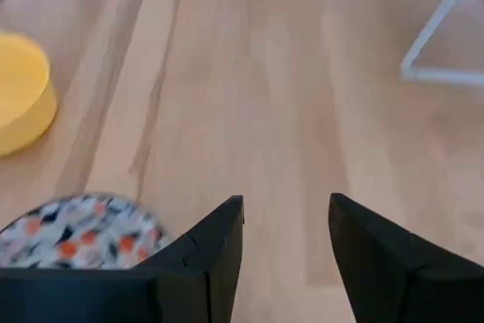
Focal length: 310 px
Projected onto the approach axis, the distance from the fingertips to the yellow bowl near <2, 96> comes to 0.200 m.
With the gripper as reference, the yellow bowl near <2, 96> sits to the left.
